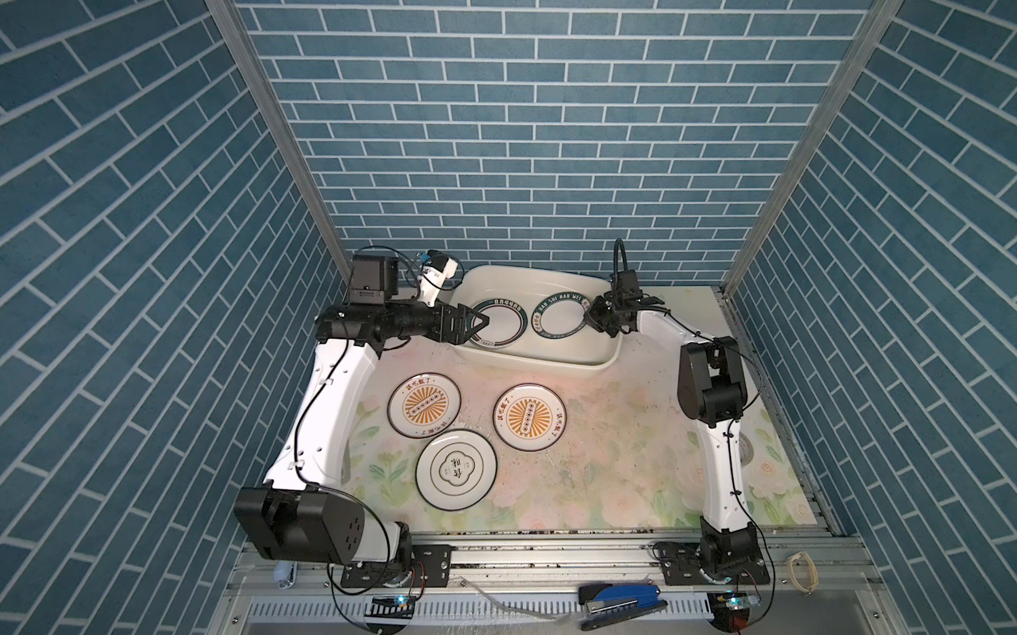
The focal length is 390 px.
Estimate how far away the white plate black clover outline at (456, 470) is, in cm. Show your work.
Edges: (415, 470), (497, 470)
True span ≈ 18.3 cm
Span in the image = 497 - 415 = 82 px
Distance from the camera = focal length · true span / span in the image = 390 · 18.3 / 82 = 87.0 cm
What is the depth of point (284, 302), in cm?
91.1
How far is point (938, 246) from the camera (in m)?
0.63
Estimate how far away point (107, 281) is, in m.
0.52
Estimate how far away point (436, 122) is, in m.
0.88
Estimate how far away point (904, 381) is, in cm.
69.0
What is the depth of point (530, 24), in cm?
73.5
